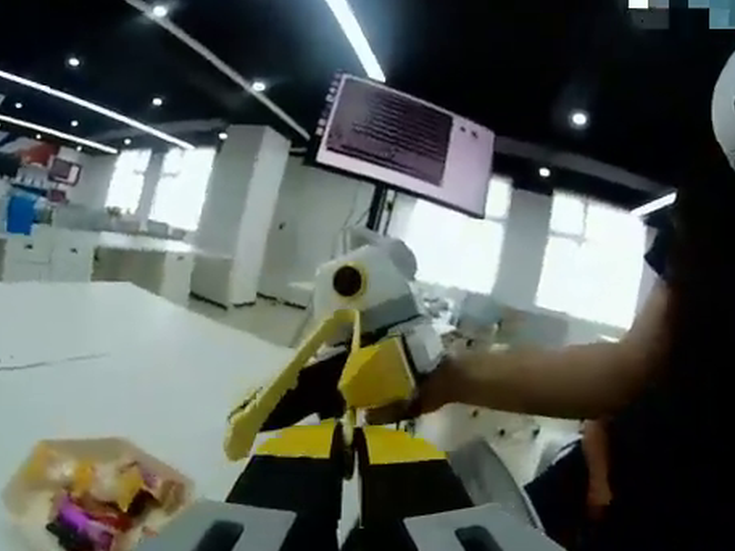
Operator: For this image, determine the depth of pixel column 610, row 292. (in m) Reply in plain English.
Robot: The camera is 3.77 m from pixel column 610, row 292.
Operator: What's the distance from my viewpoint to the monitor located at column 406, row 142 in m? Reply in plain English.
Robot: Somewhere near 0.98 m.
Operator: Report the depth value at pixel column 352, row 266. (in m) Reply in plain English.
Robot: Close to 0.24 m.
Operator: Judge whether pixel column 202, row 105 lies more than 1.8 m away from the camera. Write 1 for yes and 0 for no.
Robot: 1
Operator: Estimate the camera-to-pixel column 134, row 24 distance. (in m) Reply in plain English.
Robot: Looks like 1.97 m.
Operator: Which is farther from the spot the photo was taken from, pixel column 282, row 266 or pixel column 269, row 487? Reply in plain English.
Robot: Pixel column 282, row 266, by depth.
